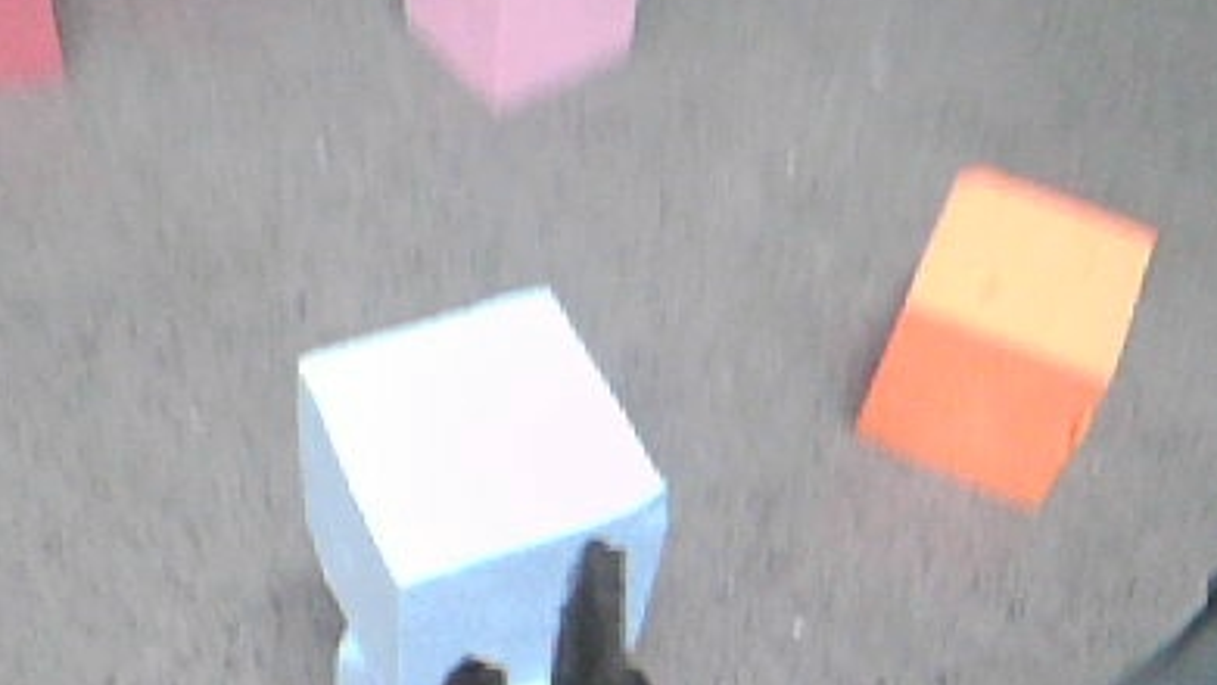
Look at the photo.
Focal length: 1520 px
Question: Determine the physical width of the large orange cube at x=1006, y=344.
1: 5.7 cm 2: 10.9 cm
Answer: 1

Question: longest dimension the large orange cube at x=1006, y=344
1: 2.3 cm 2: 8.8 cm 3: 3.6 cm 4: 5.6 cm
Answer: 2

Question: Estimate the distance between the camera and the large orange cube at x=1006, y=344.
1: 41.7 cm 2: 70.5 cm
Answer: 1

